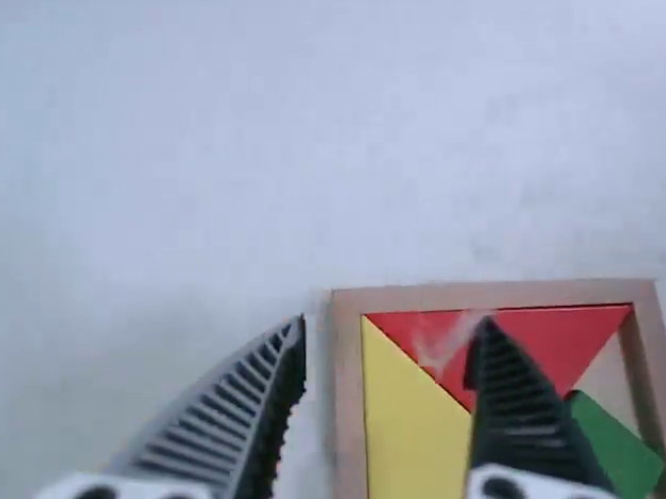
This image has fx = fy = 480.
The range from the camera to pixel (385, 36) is 22 centimetres.
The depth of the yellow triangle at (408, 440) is 16 centimetres.
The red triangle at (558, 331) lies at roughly 17 centimetres from the camera.
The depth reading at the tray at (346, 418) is 16 centimetres.
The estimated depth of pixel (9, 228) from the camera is 19 centimetres.
